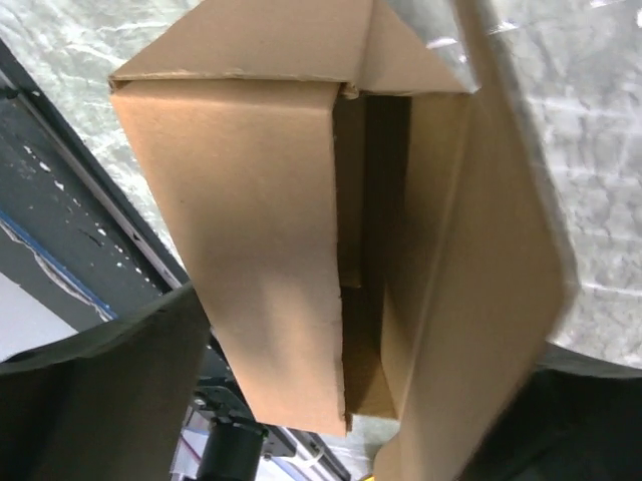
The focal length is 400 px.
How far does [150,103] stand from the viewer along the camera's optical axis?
0.257ft

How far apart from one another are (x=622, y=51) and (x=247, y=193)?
0.153 metres

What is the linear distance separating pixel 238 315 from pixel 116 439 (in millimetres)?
50

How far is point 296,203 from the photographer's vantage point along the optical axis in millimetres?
89

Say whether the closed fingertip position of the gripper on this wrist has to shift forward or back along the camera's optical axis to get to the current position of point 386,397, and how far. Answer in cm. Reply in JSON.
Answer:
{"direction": "forward", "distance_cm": 4.1}

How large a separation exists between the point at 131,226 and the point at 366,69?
21.9 centimetres

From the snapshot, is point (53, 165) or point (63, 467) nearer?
point (63, 467)

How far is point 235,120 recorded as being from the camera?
0.256 ft

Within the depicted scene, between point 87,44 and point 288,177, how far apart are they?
0.149 m

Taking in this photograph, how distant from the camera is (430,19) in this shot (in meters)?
0.147

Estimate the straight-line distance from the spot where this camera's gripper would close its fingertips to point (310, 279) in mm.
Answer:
42

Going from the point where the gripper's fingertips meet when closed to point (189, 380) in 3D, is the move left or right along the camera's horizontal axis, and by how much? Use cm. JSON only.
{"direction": "left", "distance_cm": 3.9}

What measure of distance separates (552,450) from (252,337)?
0.314 ft

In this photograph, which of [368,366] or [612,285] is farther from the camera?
[612,285]

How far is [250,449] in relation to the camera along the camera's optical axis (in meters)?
0.420

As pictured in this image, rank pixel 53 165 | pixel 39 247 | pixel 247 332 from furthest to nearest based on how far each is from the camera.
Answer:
1. pixel 39 247
2. pixel 53 165
3. pixel 247 332

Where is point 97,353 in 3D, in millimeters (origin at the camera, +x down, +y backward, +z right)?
(23, -78, -46)

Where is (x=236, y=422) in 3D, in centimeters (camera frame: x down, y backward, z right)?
(20.2, -43.0, -10.1)

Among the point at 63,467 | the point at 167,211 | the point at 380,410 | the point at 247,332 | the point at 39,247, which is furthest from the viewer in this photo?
the point at 39,247

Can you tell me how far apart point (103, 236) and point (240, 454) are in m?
0.279

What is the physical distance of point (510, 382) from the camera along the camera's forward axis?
0.075 metres

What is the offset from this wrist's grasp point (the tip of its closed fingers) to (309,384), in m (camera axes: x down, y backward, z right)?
(0.039, -0.006, -0.002)

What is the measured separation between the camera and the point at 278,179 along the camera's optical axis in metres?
0.085

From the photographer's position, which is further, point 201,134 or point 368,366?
point 368,366

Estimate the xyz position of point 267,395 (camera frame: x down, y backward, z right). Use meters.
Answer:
(0.067, -0.168, -0.026)

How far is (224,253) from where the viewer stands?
105 mm

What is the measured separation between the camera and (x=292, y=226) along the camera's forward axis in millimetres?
94
